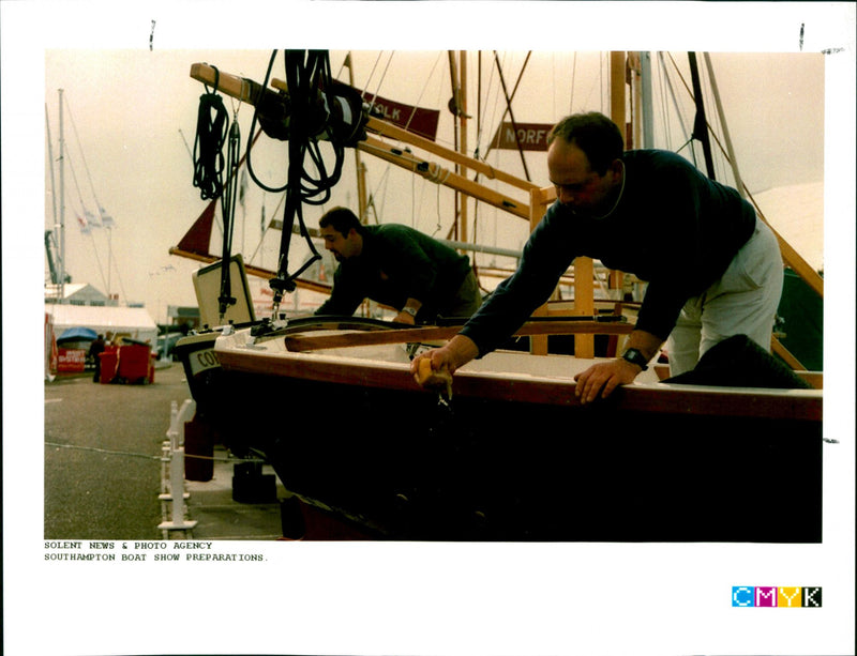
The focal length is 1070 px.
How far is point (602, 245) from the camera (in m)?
4.083
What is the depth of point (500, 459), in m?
3.989
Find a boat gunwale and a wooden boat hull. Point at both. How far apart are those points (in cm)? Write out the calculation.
Boat gunwale: at (527, 386), depth: about 379.4 cm
Wooden boat hull: at (523, 451), depth: about 392.4 cm
Offset in the image plane: about 24.2 cm
Depth offset = 392.4 - 379.4 = 13.0 cm
Straight-line distance = sqrt(offset in the image plane^2 + depth offset^2) = sqrt(24.2^2 + 13.0^2) = 27.5 cm
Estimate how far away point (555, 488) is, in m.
3.937
